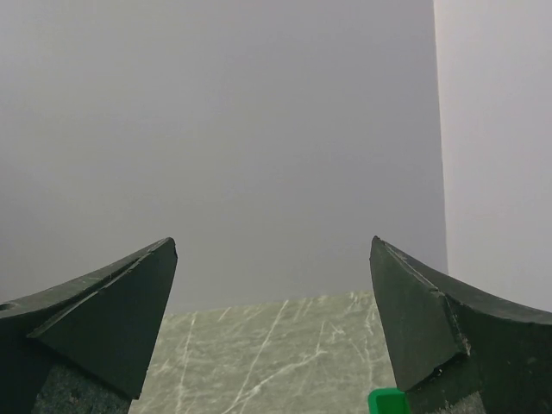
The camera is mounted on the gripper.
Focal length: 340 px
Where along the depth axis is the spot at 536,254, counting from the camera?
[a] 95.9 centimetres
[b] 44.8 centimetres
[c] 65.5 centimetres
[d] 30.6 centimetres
[b] 44.8 centimetres
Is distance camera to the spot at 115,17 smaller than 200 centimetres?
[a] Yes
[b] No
[a] Yes
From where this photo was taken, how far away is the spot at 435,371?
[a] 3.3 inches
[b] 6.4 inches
[a] 3.3 inches
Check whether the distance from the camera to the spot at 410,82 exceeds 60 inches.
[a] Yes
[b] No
[b] No
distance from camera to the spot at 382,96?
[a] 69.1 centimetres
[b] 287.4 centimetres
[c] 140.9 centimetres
[a] 69.1 centimetres
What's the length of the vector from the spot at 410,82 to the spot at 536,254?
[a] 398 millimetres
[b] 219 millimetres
[a] 398 millimetres
